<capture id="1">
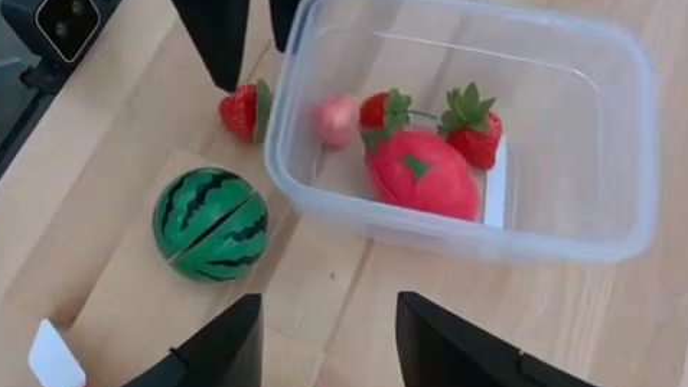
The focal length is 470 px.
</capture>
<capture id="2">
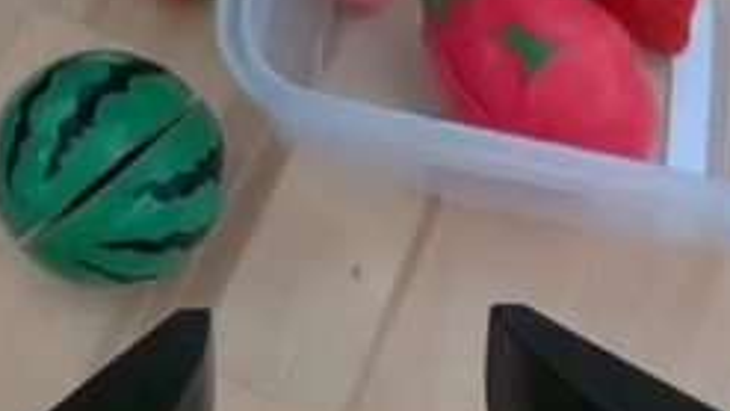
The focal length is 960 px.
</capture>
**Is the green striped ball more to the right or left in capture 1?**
Left

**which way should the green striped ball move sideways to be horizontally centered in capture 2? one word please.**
Right

